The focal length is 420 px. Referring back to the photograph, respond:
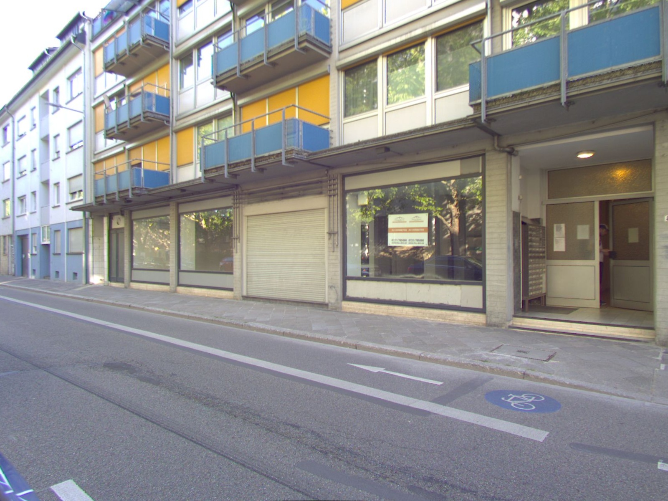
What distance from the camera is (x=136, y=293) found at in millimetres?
16562

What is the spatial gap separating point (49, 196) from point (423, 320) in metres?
25.6

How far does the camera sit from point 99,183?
54.8ft

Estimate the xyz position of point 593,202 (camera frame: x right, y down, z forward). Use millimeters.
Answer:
(5567, -1004, 9146)

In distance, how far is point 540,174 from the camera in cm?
965

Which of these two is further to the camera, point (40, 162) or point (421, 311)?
point (40, 162)

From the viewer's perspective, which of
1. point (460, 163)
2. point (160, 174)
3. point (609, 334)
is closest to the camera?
point (609, 334)

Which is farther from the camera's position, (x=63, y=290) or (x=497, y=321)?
(x=63, y=290)

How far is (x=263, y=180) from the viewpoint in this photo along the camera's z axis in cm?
1218

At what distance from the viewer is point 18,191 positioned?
30168mm

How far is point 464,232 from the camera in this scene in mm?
16371

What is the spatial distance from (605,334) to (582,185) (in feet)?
11.8

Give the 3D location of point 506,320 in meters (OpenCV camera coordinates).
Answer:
(3.18, 1.26, 7.83)

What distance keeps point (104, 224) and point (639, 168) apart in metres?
20.4

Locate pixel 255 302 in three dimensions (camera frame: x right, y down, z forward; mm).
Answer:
(-2395, 1518, 12564)

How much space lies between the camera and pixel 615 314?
8.86m

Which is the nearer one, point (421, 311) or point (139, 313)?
point (421, 311)

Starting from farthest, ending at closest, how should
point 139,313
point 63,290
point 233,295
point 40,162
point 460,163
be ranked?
point 40,162 → point 63,290 → point 233,295 → point 139,313 → point 460,163

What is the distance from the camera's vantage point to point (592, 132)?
7232 mm

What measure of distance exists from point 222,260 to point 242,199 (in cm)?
963

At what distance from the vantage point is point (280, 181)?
38.6 ft

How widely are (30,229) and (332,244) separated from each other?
27.2m

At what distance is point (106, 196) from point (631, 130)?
54.9 feet
